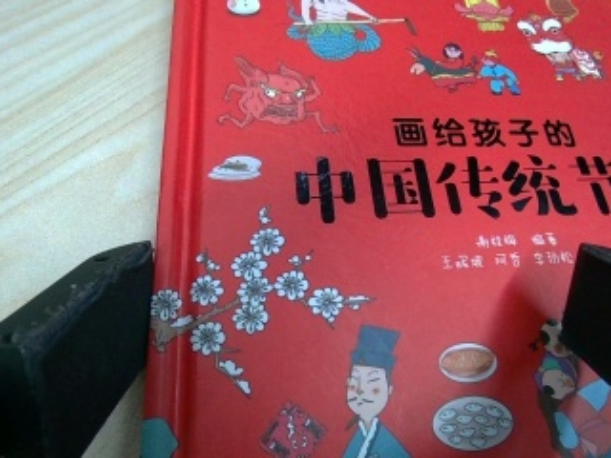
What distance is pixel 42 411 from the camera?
0.179 ft

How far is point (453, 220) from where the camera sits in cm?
9.4

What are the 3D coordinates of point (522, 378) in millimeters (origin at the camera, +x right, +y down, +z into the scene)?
(45, 31, 83)

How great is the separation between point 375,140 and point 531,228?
0.047 metres

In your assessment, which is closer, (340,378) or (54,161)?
(340,378)

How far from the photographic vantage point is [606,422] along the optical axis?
0.257 ft

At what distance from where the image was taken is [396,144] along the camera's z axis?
0.330 feet

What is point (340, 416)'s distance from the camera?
0.077 m

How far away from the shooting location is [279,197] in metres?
0.094

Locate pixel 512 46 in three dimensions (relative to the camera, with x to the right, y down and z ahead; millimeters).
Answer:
(66, -58, 129)

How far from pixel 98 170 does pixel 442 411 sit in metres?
0.102

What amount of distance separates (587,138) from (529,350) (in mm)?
70

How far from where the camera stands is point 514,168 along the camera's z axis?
0.363 feet

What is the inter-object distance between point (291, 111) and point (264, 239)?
0.034 m

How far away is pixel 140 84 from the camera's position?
125 mm

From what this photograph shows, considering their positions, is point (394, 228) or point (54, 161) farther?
point (54, 161)

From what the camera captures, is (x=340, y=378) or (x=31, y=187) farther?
(x=31, y=187)

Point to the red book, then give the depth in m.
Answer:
(415,220), 0.093 m
